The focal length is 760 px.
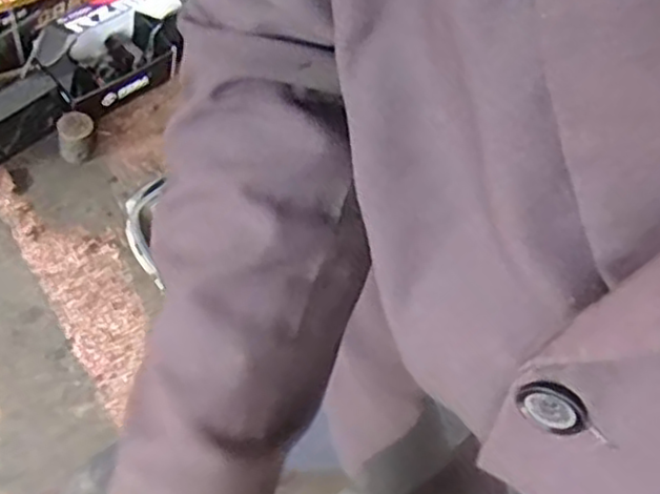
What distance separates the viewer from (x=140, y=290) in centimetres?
138.2

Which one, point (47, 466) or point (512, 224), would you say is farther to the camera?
point (47, 466)

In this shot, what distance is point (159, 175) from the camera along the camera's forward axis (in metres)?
1.522

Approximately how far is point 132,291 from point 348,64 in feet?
3.942

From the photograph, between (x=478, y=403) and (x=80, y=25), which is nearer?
(x=478, y=403)

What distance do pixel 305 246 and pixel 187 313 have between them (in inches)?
2.27

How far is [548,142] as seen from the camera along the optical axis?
19.7 cm

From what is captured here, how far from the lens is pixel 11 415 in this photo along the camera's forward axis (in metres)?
1.200

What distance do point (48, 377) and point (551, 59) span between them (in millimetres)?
1228

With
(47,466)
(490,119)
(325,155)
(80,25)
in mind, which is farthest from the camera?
(80,25)

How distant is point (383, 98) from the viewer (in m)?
0.242

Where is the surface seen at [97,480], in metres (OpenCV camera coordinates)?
(-0.365, 0.367, 1.147)

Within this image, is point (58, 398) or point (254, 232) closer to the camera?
point (254, 232)

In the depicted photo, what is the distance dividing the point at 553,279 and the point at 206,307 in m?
0.148

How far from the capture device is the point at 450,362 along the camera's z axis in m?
0.264

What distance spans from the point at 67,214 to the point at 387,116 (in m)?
1.305

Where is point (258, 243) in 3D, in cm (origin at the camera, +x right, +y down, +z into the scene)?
(-3.1, -0.1, 31.5)

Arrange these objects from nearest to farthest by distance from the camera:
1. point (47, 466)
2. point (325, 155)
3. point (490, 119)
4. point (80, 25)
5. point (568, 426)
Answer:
point (490, 119)
point (568, 426)
point (325, 155)
point (47, 466)
point (80, 25)

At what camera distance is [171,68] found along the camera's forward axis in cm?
167.9

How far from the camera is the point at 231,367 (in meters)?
0.313

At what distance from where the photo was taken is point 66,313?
1317mm

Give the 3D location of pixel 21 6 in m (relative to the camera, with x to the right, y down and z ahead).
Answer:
(-0.618, -0.483, 1.438)

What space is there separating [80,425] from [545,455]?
110.6 centimetres
